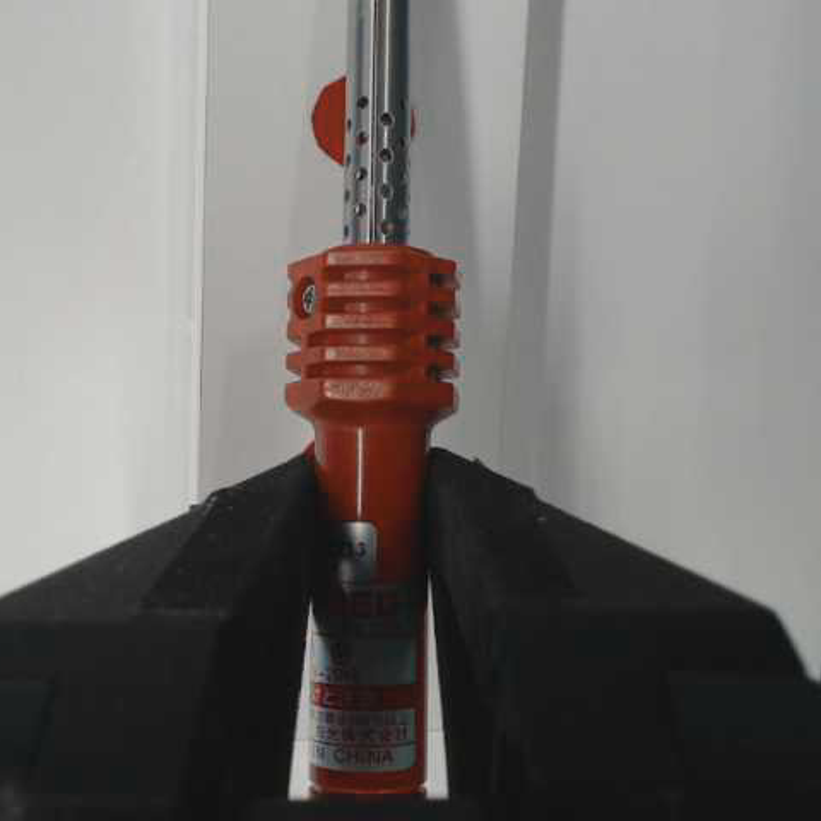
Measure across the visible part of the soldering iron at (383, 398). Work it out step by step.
True size ≈ 2.4 cm
Edges: (286, 398), (455, 398)
Size in pixels = 455 − 286 = 169 px
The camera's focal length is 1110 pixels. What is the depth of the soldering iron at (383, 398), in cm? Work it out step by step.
Distance = focal length × true size ÷ size in pixels = 1110 × 2.4 ÷ 169 = 15.8 cm
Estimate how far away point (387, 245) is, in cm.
15.1
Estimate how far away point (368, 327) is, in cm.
14.7
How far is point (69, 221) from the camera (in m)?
0.196
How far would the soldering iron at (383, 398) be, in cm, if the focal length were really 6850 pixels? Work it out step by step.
Distance = focal length × true size ÷ size in pixels = 6850 × 2.4 ÷ 169 = 97.3 cm
